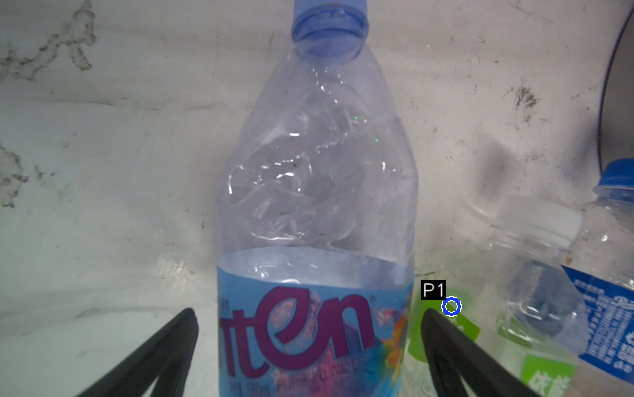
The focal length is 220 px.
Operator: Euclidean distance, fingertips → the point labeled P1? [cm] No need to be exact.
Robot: Around 8 cm
